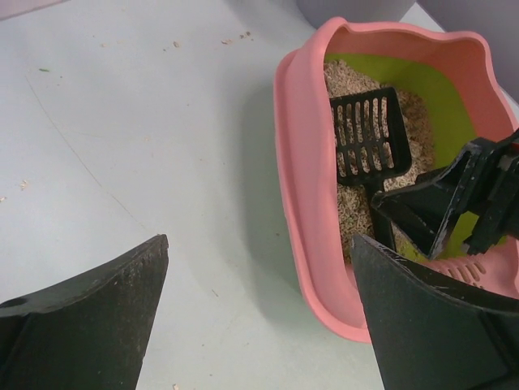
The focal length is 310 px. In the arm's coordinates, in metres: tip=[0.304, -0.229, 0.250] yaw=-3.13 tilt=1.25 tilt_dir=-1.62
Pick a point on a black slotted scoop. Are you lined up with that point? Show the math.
Black slotted scoop: at (371, 144)
Going straight down, the gripper lands at: (222, 286)
Offset right in the picture: about 0.186 m
Offset up in the picture: about 0.180 m
Picture right, in the arm's axes = (cos(yaw), sin(yaw)) = (cos(-3.13), sin(-3.13)) = (-1.000, -0.012)
Picture up, in the arm's axes = (-sin(yaw), cos(yaw)) = (0.012, -1.000)
Move = offset right * picture right + offset up * picture up = 0.186 * (-1.000, -0.012) + 0.180 * (0.012, -1.000) = (-0.184, -0.182) m
New position = tip + move = (0.304, -0.229) + (-0.184, -0.182) = (0.120, -0.411) m
Length of the move = sqrt((-0.184)^2 + (-0.182)^2) = 0.259 m
Lined up (within 0.02 m)? 0.259 >= 0.02, so no
